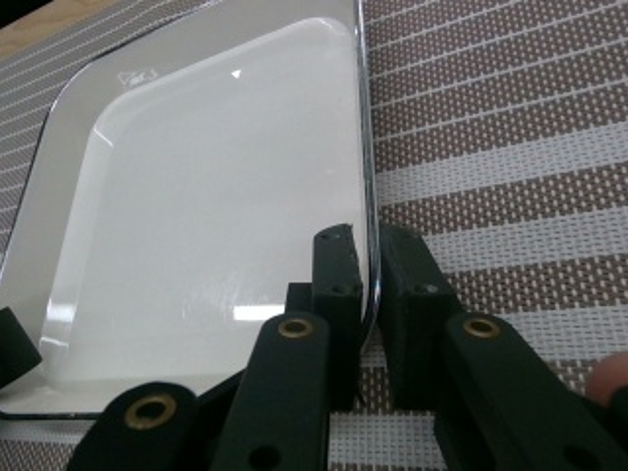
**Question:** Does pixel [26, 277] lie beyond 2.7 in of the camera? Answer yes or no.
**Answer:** Yes

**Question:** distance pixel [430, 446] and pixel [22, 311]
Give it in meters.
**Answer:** 0.159 m

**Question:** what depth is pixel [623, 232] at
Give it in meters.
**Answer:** 0.092 m

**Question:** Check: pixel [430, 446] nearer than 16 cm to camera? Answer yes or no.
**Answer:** Yes

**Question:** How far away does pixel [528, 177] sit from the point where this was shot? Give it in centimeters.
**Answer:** 10.6 cm

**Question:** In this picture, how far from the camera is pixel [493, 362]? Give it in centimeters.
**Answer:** 5.9 cm

